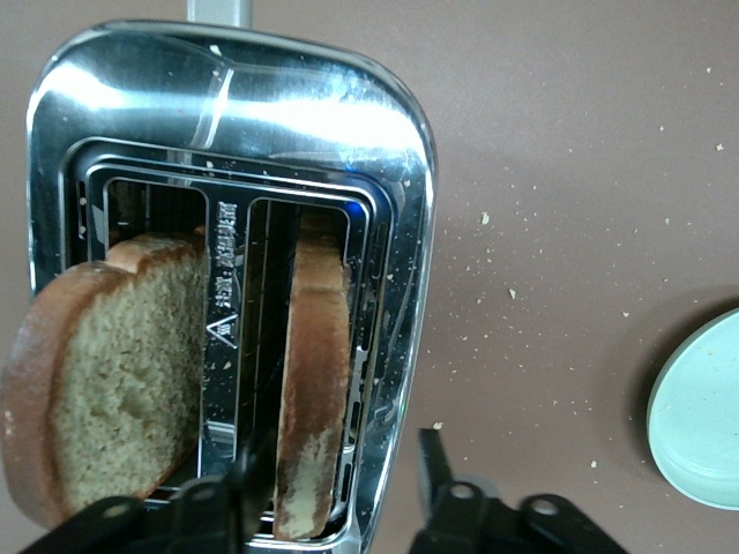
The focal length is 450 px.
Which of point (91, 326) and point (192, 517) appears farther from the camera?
point (91, 326)

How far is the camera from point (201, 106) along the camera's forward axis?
149 millimetres

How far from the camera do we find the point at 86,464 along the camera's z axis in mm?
146

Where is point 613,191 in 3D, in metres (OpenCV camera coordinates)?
(0.183, -0.070, 0.339)

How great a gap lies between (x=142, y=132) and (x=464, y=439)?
35.1 cm

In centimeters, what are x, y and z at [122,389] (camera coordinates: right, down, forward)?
(-8.9, 3.8, 15.7)

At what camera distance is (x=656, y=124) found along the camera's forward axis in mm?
326

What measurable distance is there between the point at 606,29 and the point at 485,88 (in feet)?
0.30

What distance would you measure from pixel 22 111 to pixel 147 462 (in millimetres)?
291

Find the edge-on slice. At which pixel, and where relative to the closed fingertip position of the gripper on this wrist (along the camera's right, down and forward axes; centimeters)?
(314, 382), offset (-0.7, -3.3, -3.5)

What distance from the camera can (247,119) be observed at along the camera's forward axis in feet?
0.49

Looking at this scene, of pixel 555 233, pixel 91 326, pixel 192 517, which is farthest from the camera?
pixel 555 233

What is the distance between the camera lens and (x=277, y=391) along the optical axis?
210 mm

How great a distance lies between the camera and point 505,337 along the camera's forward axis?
37.1 centimetres

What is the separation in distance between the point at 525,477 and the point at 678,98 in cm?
33.5

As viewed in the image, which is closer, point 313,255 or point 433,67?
point 313,255

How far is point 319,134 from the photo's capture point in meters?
0.15

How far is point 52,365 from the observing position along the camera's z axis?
5.10 inches
